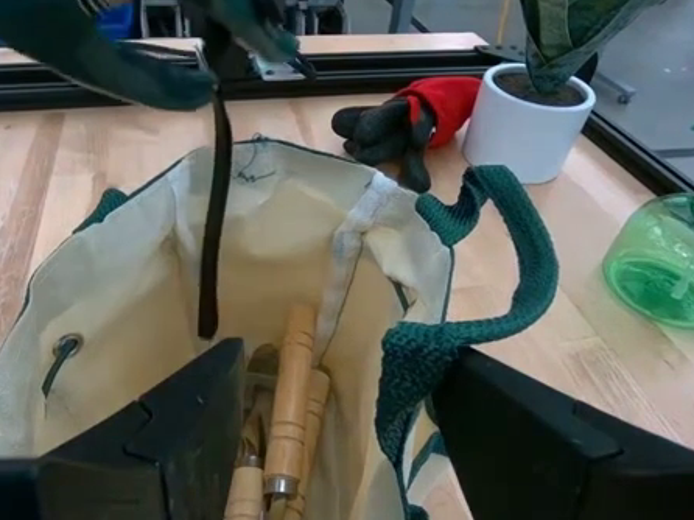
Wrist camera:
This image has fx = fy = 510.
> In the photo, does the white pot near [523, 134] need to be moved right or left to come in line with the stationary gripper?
Left
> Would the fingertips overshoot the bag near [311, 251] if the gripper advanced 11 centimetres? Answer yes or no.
Yes
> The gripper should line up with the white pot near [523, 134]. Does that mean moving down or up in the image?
Up
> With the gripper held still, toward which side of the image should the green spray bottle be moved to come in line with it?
Left
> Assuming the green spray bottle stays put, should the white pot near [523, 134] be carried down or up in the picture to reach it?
Down
